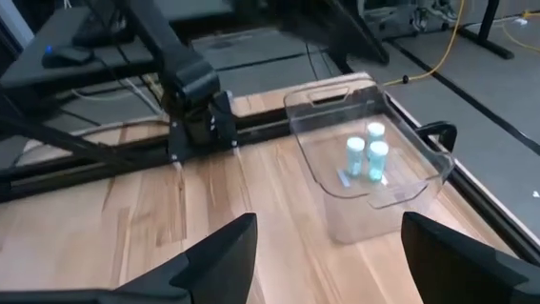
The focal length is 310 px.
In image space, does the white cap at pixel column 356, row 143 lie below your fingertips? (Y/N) N
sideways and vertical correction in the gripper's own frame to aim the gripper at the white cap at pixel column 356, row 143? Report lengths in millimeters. Right by 70 mm; down by 71 mm
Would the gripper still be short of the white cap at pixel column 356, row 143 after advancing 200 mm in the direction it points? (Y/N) Y
